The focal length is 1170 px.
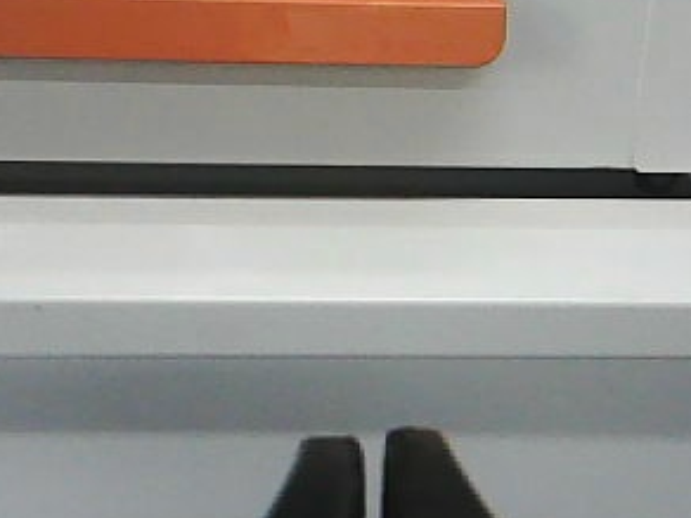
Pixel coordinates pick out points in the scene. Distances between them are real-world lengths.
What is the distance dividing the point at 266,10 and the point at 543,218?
0.125 meters

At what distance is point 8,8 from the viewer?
381 millimetres

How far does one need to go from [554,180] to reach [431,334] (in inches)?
4.11

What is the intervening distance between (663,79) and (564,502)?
157mm

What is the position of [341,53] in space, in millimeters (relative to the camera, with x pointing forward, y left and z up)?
(395, 1, 70)

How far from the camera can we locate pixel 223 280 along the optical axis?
1.214 feet

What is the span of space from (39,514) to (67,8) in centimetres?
17.1

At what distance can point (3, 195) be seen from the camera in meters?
0.425

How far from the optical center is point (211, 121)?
1.371ft

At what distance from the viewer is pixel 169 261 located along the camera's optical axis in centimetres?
37.5

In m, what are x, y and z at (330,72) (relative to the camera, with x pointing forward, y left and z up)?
(0.410, 0.005, 0.066)

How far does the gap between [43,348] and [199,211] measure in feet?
0.242

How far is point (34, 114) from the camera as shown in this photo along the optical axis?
16.21 inches

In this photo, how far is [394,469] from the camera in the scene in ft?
0.380

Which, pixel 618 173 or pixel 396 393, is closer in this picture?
pixel 396 393

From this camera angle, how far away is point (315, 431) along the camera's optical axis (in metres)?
0.394

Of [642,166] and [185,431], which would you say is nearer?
[185,431]

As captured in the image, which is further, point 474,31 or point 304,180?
point 304,180

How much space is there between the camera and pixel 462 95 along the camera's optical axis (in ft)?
1.382

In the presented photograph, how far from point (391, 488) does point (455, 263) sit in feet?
0.941

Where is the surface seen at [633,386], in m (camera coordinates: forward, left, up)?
(0.390, -0.096, -0.043)
